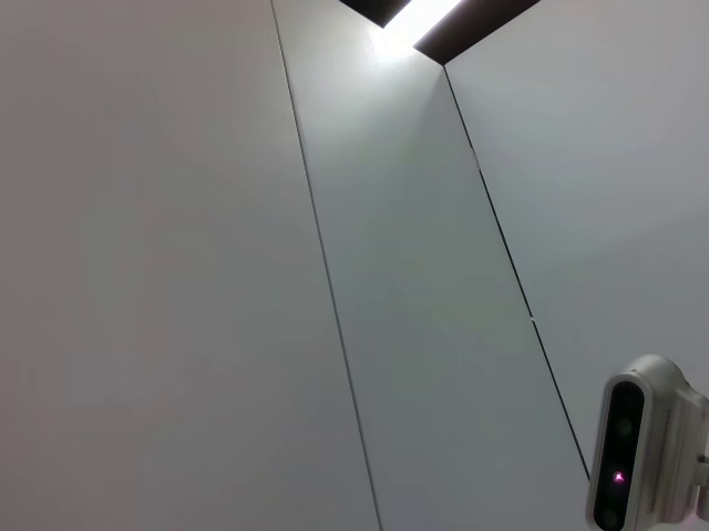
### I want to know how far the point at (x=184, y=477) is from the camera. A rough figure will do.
Approximately 45 centimetres

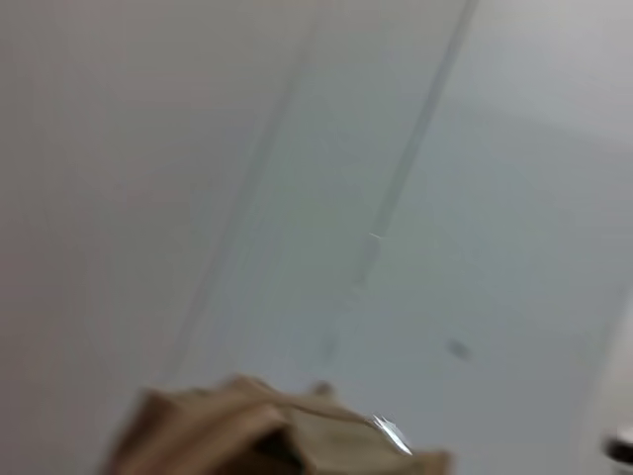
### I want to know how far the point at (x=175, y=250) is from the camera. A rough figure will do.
Approximately 58 centimetres

